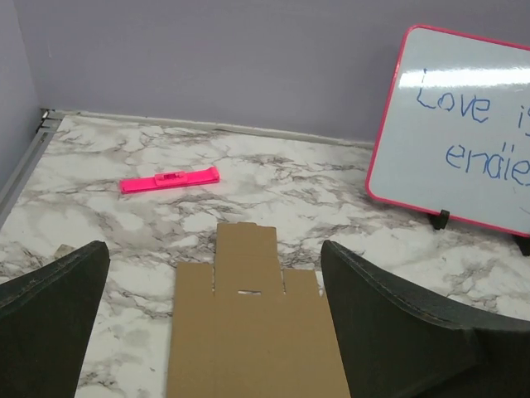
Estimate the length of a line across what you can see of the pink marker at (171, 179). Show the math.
Physical size ≈ 15.9 cm
Endpoints: (120, 186), (218, 174)
Apparent size = sqrt((218 - 120)^2 + (186 - 174)^2) = 99 px
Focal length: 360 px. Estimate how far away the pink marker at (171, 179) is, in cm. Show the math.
Depth = focal length * physical size / apparent size = 360 * 15.9 / 99 = 57.8 cm
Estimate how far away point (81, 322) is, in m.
0.12
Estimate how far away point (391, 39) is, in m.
0.64
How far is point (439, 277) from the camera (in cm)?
52.4
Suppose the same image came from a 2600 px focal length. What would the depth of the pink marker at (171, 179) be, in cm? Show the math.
Depth = focal length * physical size / apparent size = 2600 * 15.9 / 99 = 417.6 cm
